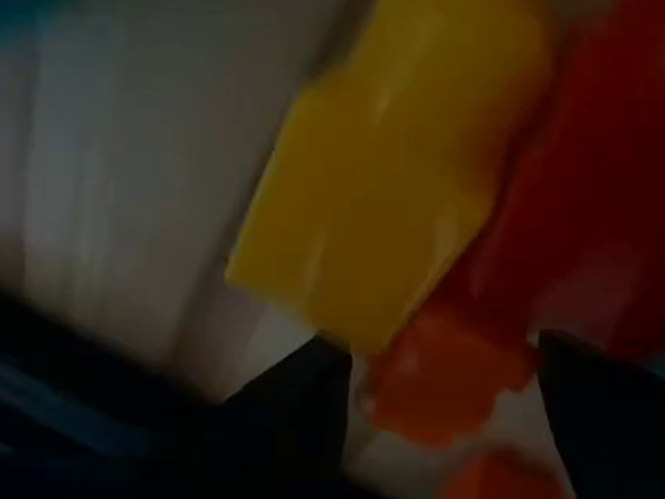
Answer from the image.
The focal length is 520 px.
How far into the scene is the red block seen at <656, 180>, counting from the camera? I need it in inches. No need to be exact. 2 inches
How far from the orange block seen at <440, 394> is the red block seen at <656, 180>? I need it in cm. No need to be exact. 5 centimetres
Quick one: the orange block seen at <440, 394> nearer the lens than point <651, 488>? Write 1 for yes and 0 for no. 0
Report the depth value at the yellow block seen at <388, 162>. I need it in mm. 73 millimetres
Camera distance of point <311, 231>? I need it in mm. 84 millimetres
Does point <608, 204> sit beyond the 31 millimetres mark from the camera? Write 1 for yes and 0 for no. 1
